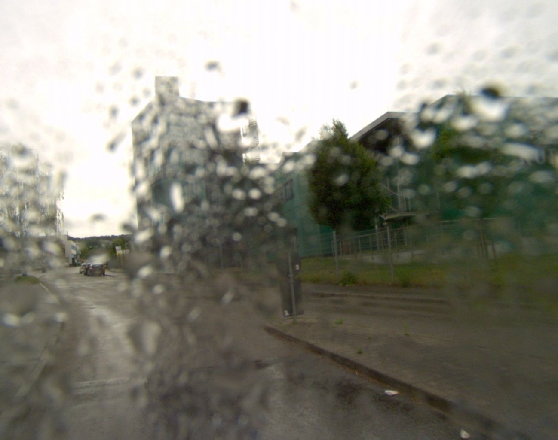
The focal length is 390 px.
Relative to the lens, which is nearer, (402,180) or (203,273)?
(402,180)

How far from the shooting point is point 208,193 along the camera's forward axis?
49982 millimetres

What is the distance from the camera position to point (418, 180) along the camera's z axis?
25.6m

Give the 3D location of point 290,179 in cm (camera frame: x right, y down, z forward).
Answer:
(66, -318, 3285)

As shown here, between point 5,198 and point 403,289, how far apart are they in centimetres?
4040

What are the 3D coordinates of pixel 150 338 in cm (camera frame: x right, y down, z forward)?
(-265, 241, 748)

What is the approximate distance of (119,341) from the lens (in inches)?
287

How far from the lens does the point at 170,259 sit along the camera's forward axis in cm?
3591

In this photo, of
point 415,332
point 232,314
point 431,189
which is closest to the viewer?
point 415,332

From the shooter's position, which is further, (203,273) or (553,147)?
(203,273)

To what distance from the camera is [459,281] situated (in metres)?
14.0

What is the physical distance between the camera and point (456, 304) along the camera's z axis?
1074 centimetres

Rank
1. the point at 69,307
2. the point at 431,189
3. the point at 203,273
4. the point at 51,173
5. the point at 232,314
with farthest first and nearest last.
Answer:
the point at 51,173, the point at 203,273, the point at 431,189, the point at 69,307, the point at 232,314

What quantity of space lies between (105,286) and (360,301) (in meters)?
18.5

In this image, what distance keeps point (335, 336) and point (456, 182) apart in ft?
31.9

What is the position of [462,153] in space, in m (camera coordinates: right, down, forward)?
(6.13, -2.20, 14.61)

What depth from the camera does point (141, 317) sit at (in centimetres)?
1012

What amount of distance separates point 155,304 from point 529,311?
35.4ft

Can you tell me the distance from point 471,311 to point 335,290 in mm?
5468

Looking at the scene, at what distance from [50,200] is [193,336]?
35.9 m

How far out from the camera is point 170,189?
152 feet

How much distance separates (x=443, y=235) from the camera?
17618mm

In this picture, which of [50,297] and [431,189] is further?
[431,189]
